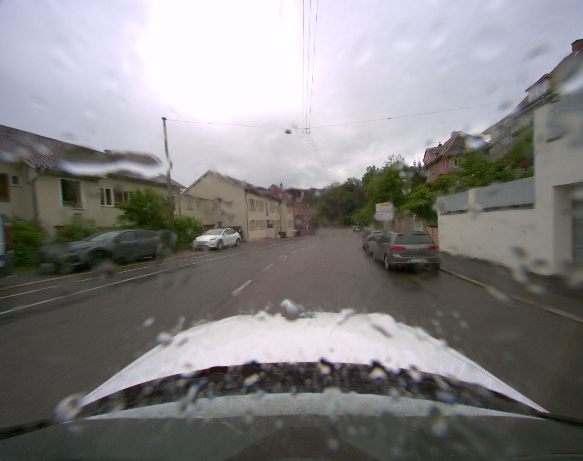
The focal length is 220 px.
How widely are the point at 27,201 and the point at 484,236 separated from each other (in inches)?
892

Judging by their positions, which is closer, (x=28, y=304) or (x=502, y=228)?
(x=28, y=304)

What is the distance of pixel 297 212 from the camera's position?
54.5 meters

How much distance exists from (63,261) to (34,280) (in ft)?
3.33

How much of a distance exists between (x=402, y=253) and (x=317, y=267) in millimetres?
3084

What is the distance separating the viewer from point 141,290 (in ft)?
17.7

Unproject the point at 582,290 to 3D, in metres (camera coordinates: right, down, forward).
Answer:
(6.01, 1.27, 4.57)

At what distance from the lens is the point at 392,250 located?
24.8 ft

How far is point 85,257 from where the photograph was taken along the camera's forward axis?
7441mm

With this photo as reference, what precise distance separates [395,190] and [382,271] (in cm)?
3010

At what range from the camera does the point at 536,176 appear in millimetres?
6313

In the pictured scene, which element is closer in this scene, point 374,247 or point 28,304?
point 28,304

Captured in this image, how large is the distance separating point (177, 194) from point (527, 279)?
2547 centimetres

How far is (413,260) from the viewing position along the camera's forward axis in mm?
7270

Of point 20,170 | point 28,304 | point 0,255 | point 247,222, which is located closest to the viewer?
point 28,304

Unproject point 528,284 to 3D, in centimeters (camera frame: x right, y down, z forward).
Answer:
(561, 131, 526)

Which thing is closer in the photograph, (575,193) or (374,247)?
(575,193)

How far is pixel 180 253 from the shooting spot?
13.5 meters

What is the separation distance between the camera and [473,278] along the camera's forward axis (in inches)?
240

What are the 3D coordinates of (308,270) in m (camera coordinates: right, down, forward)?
(0.49, 1.49, 7.99)

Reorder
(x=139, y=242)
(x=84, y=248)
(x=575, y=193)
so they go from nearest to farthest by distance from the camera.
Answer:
(x=575, y=193) → (x=84, y=248) → (x=139, y=242)

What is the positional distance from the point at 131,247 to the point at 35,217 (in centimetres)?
756

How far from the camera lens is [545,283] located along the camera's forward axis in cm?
518
